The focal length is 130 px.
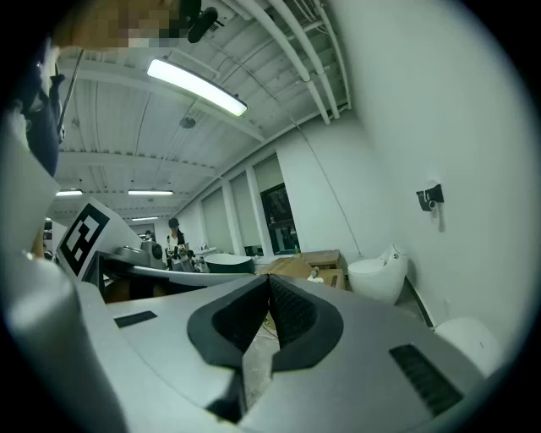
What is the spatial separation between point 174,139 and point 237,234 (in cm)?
259.1

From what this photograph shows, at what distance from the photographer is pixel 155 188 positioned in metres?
2.998

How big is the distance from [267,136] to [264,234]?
6.711ft

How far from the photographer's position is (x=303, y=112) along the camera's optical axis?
1.891m

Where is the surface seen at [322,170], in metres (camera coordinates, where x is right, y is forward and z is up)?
(0.834, 1.917, 0.691)

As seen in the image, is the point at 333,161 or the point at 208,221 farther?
the point at 208,221

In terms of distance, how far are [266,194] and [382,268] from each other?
2505mm

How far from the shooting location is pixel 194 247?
14.342ft

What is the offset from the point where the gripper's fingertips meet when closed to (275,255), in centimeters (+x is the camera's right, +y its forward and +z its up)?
(10.9, 264.4, -88.7)

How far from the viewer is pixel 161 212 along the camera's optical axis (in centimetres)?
450.3

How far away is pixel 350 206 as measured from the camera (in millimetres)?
1698

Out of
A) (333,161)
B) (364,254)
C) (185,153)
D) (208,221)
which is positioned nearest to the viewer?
(364,254)

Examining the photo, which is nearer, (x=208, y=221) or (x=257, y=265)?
(x=257, y=265)

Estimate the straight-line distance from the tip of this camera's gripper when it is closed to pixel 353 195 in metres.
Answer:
1.998

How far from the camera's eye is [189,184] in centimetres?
361.6

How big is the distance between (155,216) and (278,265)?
5.747 m

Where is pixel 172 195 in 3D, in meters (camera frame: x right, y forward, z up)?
(-3.462, 3.877, 0.625)

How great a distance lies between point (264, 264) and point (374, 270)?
2.199m

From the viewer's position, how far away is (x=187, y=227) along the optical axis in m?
4.700

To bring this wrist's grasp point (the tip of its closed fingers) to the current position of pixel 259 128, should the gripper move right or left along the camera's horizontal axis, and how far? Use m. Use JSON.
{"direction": "left", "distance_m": 0.195}

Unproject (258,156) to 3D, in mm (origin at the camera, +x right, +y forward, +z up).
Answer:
(-275, 2714, 1263)

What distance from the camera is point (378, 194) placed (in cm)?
144.5

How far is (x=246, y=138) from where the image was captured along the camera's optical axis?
7.735 feet

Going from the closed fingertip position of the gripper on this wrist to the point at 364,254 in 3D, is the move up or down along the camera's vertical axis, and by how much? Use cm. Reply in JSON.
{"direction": "down", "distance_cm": 54.2}

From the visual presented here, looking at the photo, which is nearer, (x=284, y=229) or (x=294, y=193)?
(x=294, y=193)

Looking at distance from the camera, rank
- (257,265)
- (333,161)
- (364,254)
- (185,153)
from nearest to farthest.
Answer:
(364,254), (333,161), (185,153), (257,265)

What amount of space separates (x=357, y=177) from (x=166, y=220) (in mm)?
6963
